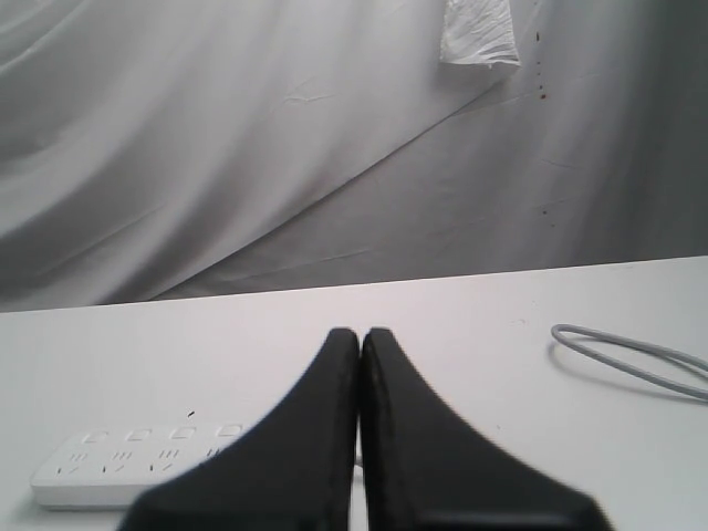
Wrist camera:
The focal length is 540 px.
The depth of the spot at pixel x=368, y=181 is 119 cm.
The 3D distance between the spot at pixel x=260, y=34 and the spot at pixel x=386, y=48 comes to 26 cm.
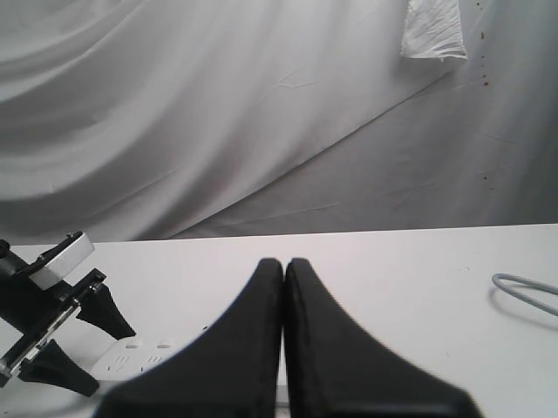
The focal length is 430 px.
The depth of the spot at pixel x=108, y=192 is 141 cm.
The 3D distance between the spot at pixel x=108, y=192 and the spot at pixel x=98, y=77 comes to 37 cm.
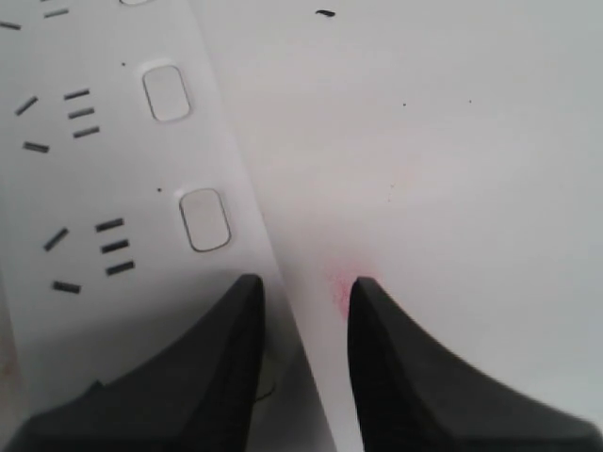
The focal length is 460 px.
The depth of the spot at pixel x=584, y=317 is 15 cm.
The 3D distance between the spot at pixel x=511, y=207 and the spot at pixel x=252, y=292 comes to 10 cm.
